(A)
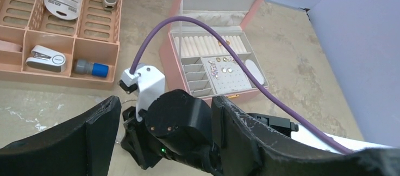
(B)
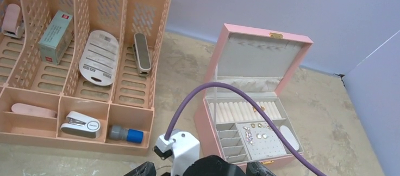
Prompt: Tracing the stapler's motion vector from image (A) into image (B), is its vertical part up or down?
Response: down

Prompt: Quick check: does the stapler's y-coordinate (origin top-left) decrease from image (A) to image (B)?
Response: no

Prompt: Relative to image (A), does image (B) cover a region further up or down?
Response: up

